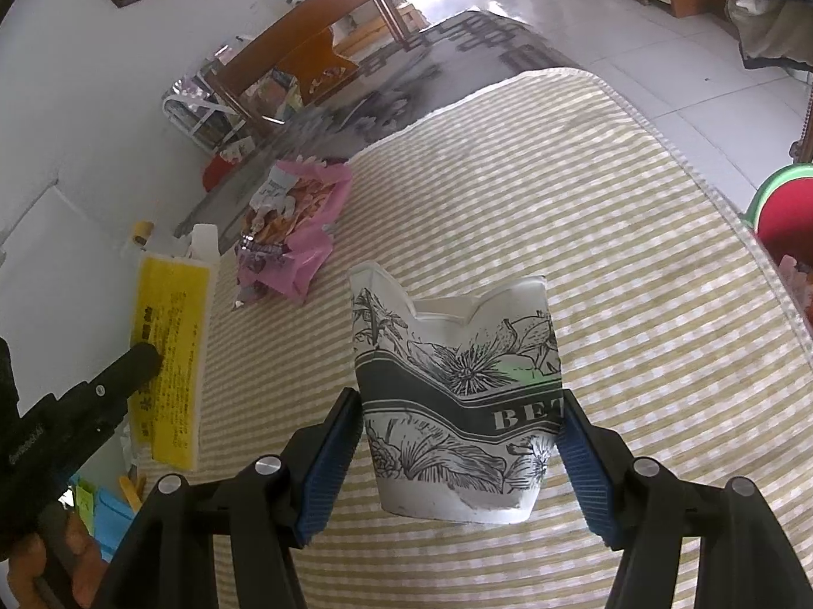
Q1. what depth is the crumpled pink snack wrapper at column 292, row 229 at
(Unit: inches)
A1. 10.3 in

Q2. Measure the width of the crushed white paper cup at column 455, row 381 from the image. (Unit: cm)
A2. 5.9 cm

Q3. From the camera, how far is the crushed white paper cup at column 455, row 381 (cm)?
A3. 10.4 cm

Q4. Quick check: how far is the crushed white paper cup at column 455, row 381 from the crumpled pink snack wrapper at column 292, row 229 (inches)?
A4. 8.6 in

